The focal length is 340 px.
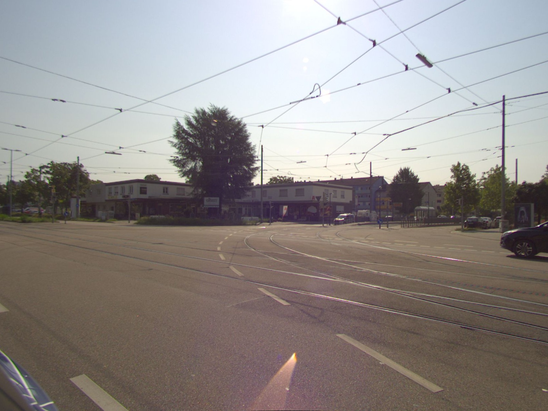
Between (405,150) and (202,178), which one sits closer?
(405,150)

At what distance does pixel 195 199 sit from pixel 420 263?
168ft

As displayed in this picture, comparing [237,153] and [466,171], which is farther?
[237,153]

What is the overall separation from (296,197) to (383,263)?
53641 mm

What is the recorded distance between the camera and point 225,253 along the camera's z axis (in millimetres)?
13106

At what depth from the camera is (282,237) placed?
22.4 m

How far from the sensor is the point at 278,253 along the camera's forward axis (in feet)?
43.1

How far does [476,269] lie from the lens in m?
9.53

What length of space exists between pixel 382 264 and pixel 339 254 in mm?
2690

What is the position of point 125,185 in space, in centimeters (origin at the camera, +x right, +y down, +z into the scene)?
(-2735, -367, 6444)

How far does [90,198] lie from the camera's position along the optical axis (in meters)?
75.3

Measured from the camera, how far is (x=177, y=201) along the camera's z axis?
6145 centimetres

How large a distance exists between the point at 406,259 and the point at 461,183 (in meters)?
30.1

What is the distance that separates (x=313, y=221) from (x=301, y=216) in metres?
3.46

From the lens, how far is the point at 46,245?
1616 cm

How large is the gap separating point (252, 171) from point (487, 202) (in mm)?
36932

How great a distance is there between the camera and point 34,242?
17.3 meters

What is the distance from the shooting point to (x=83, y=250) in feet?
46.5

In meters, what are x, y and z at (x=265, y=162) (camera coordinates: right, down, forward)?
(-1.22, -6.39, 51.85)

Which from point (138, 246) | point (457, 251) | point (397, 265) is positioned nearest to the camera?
point (397, 265)

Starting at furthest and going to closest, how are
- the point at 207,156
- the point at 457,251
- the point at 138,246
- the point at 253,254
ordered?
the point at 207,156
the point at 138,246
the point at 457,251
the point at 253,254

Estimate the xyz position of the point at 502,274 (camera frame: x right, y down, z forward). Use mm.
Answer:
(5974, 1751, 8674)

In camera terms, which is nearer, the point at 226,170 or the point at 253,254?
the point at 253,254
